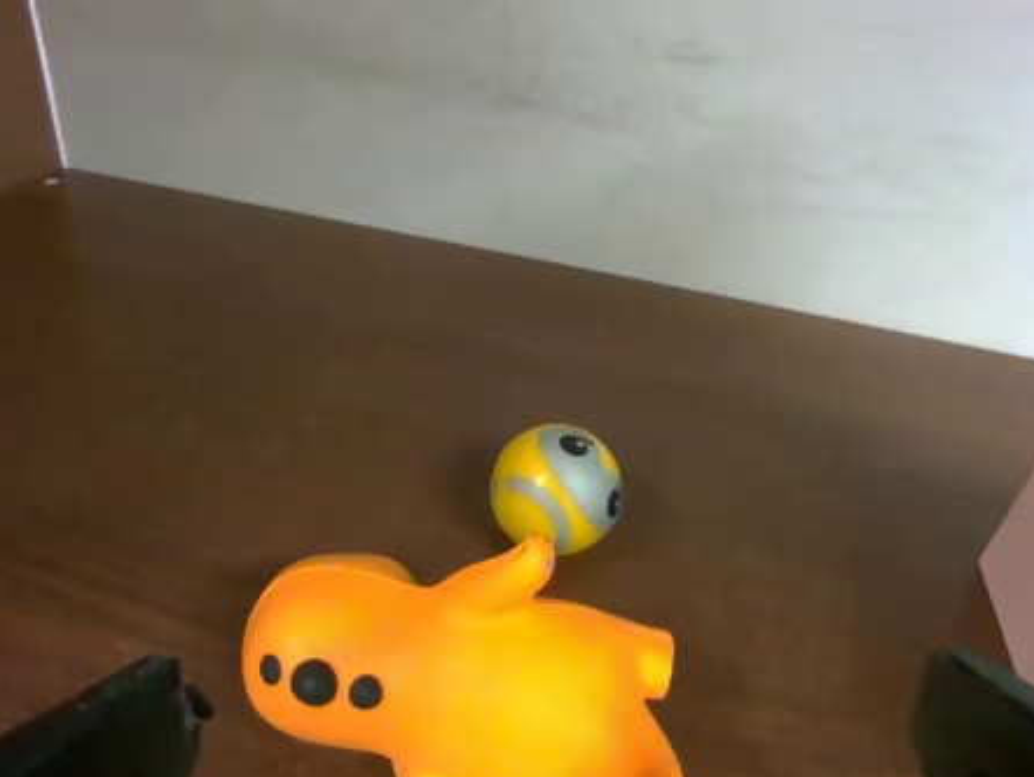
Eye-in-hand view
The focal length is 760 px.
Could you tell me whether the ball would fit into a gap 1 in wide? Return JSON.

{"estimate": false}

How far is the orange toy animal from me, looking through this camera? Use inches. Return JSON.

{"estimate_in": 8.4}

